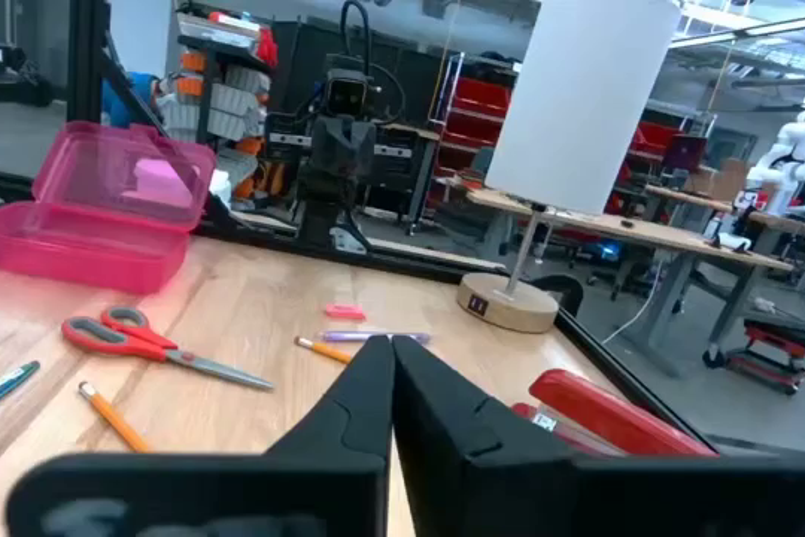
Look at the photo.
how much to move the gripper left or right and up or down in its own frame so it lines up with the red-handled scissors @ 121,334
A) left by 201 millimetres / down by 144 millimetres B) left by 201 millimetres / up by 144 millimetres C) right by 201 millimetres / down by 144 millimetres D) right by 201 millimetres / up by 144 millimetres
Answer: A
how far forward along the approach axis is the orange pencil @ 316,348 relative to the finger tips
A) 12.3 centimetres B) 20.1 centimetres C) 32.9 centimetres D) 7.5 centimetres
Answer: C
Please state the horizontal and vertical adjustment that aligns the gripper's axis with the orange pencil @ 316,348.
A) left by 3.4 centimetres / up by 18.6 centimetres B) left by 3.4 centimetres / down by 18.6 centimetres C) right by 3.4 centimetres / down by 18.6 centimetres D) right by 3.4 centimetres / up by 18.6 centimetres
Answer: B
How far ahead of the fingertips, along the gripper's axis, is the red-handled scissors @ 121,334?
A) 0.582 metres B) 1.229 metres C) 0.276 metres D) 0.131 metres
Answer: C
